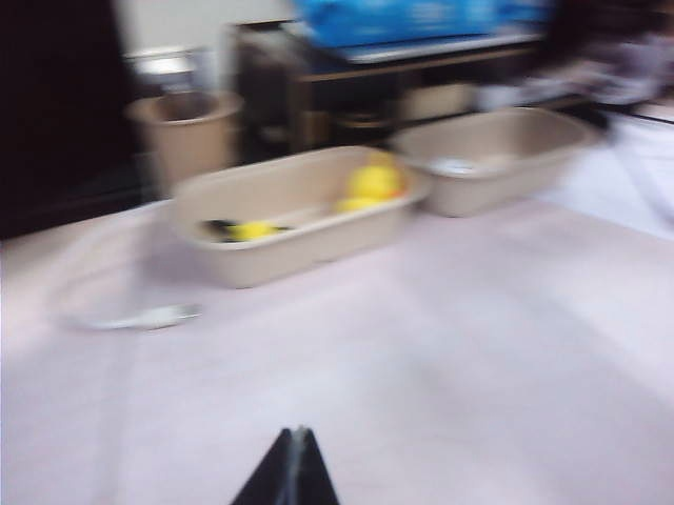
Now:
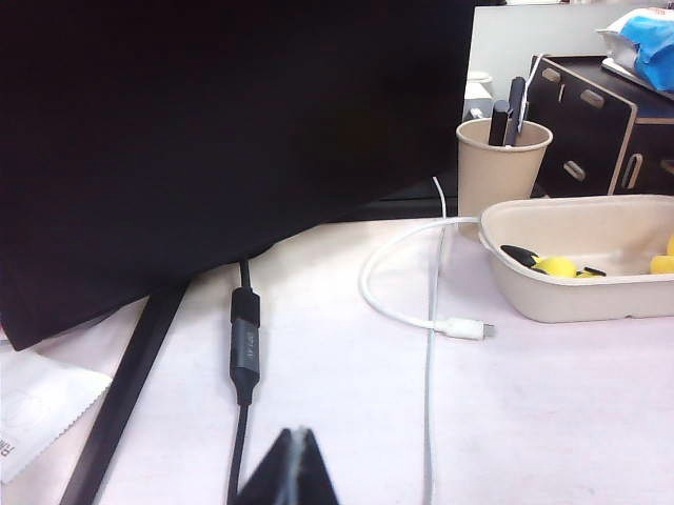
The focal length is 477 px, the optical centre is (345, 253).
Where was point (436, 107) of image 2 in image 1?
[95, 88]
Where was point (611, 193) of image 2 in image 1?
[299, 151]
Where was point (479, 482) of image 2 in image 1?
[168, 472]
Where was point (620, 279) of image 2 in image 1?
[294, 232]
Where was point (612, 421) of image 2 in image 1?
[302, 364]
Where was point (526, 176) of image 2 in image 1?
[214, 148]
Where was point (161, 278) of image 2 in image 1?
out of view
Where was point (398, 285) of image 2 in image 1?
[98, 289]
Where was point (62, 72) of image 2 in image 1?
out of view
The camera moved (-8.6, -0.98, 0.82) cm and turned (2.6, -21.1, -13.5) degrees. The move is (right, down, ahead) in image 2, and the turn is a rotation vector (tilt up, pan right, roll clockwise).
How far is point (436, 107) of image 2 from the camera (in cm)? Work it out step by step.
Same point in image 1: (95, 88)
Lens distortion: small
Corrected for the turn = (95, 88) rotated by (-2.6, 21.1, 13.5) degrees = (327, 98)
Shift in x = 327 − 436 = -109 px
Pixels from centre = 327 − 345 = -18 px
Depth = (focal length × move right − pixels from centre × move ahead) / shift = (477 × (-8.6) − (-18) × 0.82) / (-109) = (-4102.2 − (-14.76)) / (-109) = -4087.44 / (-109) = 37.5 cm
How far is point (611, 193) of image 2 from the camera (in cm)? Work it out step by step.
Same point in image 1: (299, 151)
Lens distortion: small
Corrected for the turn = (299, 151) rotated by (-2.6, 21.1, 13.5) degrees = (500, 183)
Shift in x = 500 − 611 = -111 px
Pixels from centre = 500 − 345 = 155 px
Depth = (focal length × move right − pixels from centre × move ahead) / shift = (477 × (-8.6) − 155 × 0.82) / (-111) = (-4102.2 − 127.1) / (-111) = -4229.3 / (-111) = 38.1 cm
